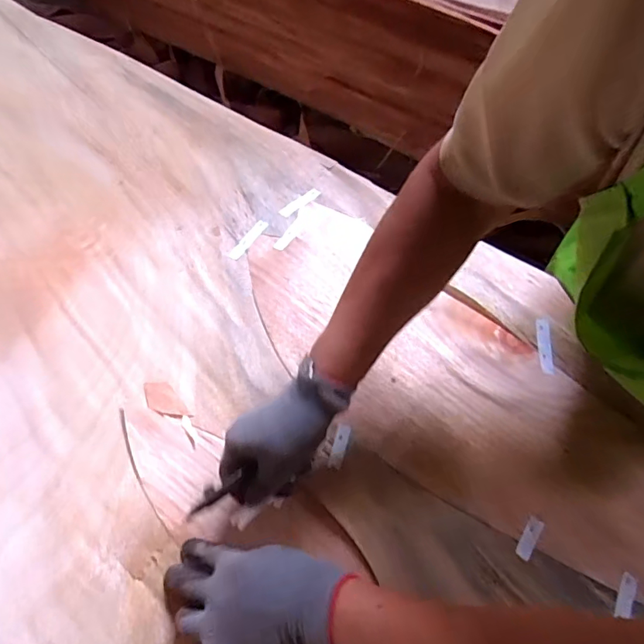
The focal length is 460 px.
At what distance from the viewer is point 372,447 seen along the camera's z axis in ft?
1.546

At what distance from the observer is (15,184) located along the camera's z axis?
62.9 cm

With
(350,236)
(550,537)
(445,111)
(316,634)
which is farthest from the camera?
(445,111)

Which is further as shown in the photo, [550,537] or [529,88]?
[550,537]

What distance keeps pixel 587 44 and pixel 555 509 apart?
0.398 metres

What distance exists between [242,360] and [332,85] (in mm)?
1005

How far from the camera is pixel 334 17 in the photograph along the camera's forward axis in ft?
3.401

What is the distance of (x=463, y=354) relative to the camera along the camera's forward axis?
50.7 centimetres

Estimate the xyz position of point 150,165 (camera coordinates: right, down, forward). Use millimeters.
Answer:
(-234, -214, 629)

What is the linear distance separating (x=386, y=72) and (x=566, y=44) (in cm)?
98.6

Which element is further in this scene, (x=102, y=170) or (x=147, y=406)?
(x=102, y=170)

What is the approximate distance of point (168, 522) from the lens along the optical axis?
17.78 inches

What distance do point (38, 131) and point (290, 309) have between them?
0.481 metres

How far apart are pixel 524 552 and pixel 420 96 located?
3.370ft

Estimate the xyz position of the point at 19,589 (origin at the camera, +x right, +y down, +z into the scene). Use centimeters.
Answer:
(-27.9, 24.7, 42.3)

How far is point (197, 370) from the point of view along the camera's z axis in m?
0.507

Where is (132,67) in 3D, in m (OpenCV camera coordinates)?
(-0.315, -0.422, 0.761)

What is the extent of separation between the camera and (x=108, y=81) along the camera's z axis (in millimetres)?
731

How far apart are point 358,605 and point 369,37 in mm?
1092

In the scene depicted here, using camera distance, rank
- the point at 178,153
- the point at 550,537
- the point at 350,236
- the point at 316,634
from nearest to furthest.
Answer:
the point at 316,634
the point at 550,537
the point at 350,236
the point at 178,153

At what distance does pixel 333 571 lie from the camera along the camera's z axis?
0.367m

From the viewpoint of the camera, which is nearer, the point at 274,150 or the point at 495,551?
the point at 495,551

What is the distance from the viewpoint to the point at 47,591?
1.383 ft
